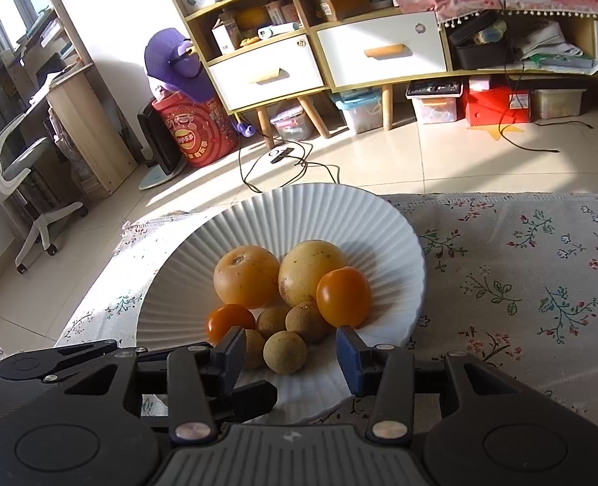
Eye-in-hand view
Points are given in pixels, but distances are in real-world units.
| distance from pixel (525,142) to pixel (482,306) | 0.878 meters. |
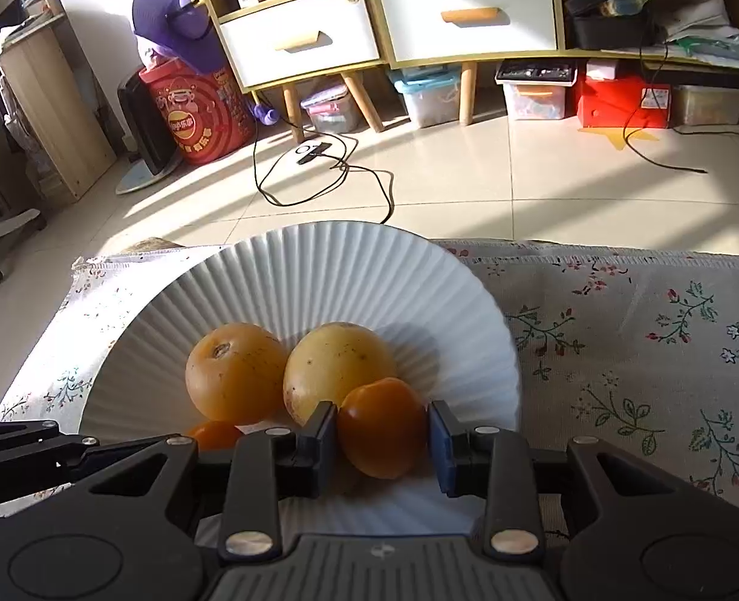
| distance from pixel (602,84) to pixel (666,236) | 0.408 meters. |
